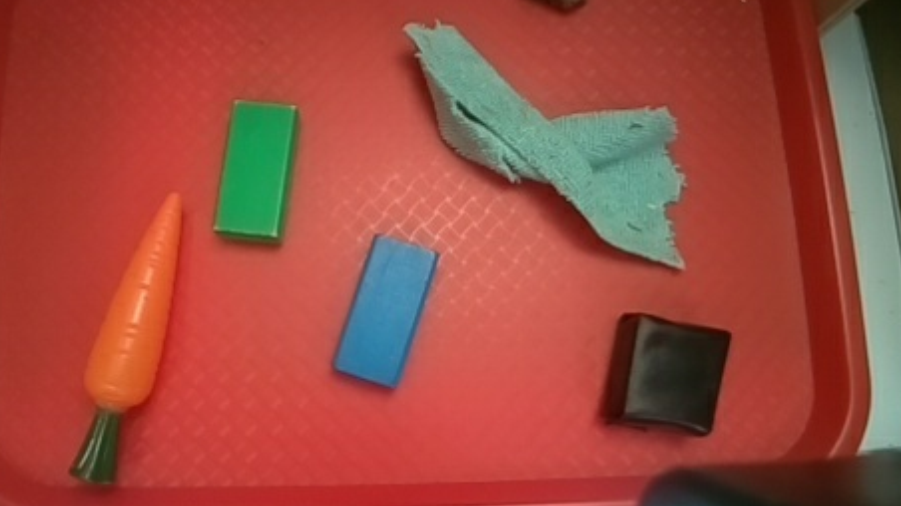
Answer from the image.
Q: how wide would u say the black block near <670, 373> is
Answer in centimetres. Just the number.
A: 4.6
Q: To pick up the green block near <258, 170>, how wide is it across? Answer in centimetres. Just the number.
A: 2.9
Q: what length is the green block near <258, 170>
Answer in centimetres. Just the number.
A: 6.2
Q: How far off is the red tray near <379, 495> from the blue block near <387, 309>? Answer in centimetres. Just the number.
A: 8.0
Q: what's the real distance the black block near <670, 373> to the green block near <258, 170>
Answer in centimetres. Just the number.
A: 19.8
